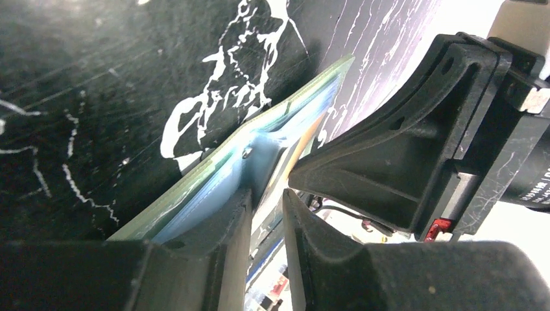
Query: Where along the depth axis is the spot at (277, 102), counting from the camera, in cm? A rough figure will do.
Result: approx. 13 cm
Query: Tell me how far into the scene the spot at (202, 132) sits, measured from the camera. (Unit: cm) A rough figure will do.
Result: approx. 9 cm
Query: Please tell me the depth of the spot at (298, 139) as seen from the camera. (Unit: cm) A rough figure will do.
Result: approx. 15 cm
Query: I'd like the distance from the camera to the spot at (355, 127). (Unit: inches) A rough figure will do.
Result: approx. 7 in
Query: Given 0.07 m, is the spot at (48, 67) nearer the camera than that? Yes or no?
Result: yes
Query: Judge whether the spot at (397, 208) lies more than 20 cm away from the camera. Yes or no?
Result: no
